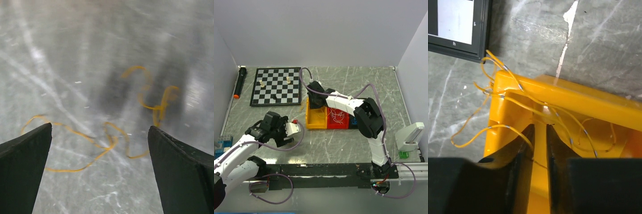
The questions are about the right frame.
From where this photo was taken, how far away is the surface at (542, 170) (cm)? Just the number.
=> 20.6
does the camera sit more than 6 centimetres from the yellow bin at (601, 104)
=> Yes
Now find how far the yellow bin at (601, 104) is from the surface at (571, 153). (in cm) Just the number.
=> 3.1
